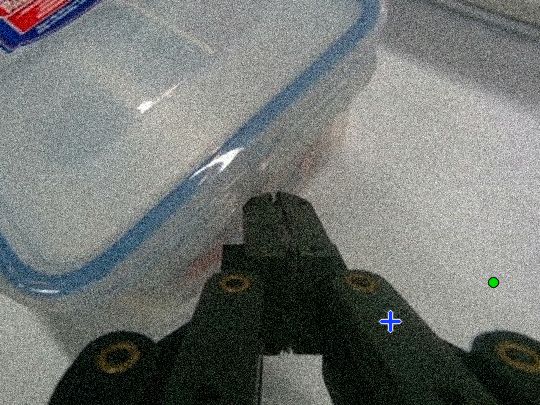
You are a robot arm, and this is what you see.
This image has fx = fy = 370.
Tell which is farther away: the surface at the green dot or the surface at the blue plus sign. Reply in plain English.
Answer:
Between the surface at the green dot and the surface at the blue plus sign, the object deeper in the scene is the surface at the green dot.
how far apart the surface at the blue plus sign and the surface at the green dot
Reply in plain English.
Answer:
A straight line from the surface at the blue plus sign to the surface at the green dot would be 93 millimeters long.
